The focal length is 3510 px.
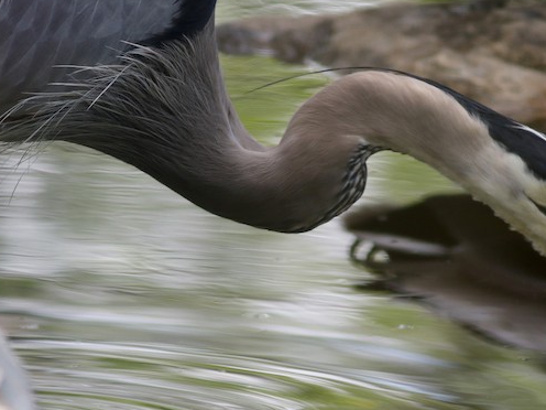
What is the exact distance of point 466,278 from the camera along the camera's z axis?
10.6 metres

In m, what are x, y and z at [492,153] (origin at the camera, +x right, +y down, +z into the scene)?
(0.52, -0.12, 8.31)

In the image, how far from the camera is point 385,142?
8755 millimetres

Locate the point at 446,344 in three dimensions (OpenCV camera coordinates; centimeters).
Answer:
(47, 38, 952)

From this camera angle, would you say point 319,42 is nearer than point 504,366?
No

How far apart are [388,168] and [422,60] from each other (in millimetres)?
1561

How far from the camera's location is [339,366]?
9043 millimetres

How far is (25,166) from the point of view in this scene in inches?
499

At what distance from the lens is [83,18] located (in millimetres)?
8596

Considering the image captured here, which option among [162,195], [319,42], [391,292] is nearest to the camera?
[391,292]

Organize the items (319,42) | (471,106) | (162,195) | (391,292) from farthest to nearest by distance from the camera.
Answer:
1. (319,42)
2. (162,195)
3. (391,292)
4. (471,106)

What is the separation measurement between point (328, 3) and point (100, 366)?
7.58 meters

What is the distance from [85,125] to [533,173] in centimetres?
138

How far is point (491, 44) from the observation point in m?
14.4

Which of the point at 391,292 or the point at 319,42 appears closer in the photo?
the point at 391,292

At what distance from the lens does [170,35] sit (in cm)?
881

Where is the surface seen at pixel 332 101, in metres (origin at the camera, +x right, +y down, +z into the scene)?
(0.15, -0.26, 8.78)

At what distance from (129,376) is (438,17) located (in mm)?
6274

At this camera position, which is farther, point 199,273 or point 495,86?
point 495,86

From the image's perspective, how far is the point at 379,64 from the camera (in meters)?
14.4

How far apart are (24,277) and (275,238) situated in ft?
4.25

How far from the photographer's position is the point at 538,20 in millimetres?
14656

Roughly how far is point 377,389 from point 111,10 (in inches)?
45.2
